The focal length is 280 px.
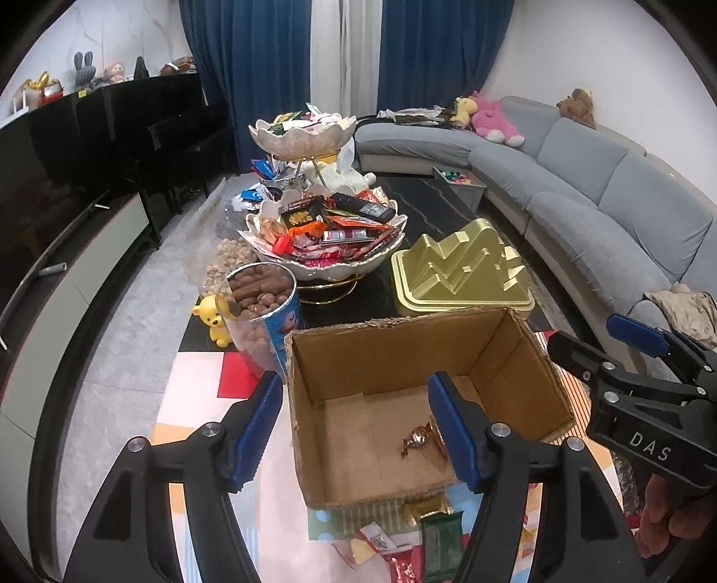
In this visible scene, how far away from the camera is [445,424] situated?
96 mm

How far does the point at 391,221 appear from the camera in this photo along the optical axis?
452mm

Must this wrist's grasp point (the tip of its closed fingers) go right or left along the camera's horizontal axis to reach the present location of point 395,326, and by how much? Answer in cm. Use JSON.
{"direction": "right", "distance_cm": 3.7}

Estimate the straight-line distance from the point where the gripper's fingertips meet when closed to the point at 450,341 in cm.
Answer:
18.5

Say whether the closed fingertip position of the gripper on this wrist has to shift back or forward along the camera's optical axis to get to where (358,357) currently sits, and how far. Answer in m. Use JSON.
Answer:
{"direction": "forward", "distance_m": 0.142}

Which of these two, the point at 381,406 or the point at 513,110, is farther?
the point at 513,110

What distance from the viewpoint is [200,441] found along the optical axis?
7.1cm

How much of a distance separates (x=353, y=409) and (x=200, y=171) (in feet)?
6.128

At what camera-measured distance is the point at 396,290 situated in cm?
35.1

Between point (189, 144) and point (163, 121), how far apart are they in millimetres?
366

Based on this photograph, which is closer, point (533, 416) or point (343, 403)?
point (533, 416)

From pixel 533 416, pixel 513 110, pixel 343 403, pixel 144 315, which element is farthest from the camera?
pixel 513 110

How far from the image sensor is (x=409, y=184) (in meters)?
0.870

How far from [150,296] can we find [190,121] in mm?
1184

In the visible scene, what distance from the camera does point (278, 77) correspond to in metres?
1.606

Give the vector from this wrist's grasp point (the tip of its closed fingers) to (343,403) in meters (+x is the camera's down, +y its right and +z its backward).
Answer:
(0.089, -0.015, -0.200)

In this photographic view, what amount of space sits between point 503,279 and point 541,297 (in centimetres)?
98.7

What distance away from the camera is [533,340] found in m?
0.233

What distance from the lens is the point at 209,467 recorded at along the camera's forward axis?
0.203ft

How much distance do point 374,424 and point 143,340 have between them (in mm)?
1056

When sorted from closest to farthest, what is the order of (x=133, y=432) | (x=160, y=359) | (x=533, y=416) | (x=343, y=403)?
(x=533, y=416) → (x=343, y=403) → (x=133, y=432) → (x=160, y=359)

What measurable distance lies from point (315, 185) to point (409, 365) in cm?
43.1

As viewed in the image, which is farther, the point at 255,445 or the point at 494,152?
the point at 494,152

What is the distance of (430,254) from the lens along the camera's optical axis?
324mm

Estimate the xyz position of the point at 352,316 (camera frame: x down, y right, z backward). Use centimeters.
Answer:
(1.9, -0.4, -45.5)

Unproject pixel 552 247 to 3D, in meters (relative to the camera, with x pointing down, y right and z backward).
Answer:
(-0.245, 0.843, -0.941)

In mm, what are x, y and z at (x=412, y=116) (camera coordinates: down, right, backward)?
(-1321, 397, -1580)
